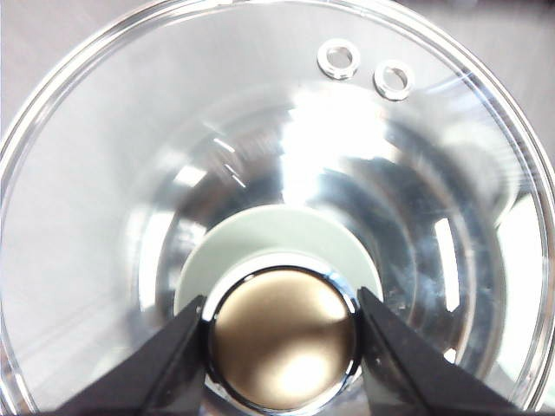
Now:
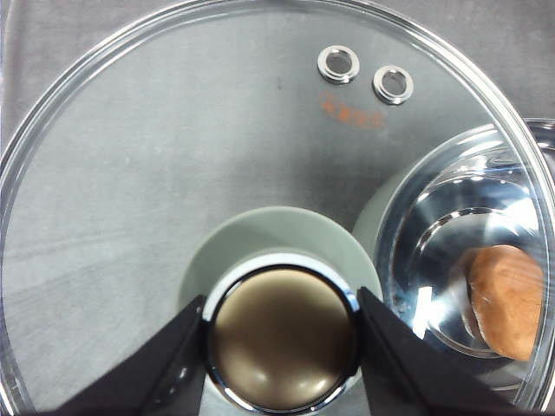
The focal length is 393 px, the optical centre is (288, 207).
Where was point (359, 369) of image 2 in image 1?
on the gripper
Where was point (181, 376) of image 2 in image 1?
on the gripper
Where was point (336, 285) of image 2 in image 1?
moved
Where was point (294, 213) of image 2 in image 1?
moved
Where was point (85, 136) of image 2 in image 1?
out of view
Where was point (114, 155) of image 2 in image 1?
out of view
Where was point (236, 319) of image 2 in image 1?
moved
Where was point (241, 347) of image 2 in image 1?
moved
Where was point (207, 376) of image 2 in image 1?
on the gripper
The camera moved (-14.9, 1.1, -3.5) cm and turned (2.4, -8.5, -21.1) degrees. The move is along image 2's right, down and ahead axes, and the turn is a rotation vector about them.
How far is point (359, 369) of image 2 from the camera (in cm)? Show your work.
Match in image 1: it moves with the camera, so can't triangulate
Depth by eye ≈ 8.2 cm
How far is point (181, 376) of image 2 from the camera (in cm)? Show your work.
Match in image 1: it moves with the camera, so can't triangulate
Depth by eye ≈ 7.8 cm
